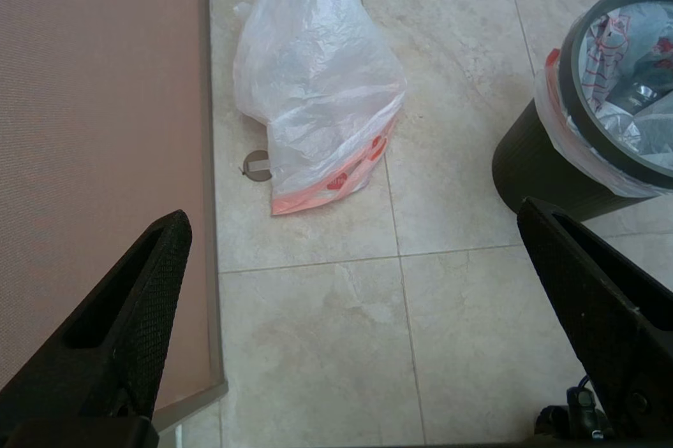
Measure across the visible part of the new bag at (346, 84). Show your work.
Actual span ≈ 26.5 cm
Opposite edges: (248, 116), (401, 67)
Apparent span = sqrt((401 - 248)^2 + (116 - 67)^2) = 161 px
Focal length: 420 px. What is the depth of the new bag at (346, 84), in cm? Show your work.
Distance = focal length * actual span / apparent span = 420 * 26.5 / 161 = 69.1 cm
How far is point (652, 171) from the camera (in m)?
0.44
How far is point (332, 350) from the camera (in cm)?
64.3
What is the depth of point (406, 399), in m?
0.63
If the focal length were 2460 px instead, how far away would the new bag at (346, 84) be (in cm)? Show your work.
Distance = focal length * actual span / apparent span = 2460 * 26.5 / 161 = 404.9 cm
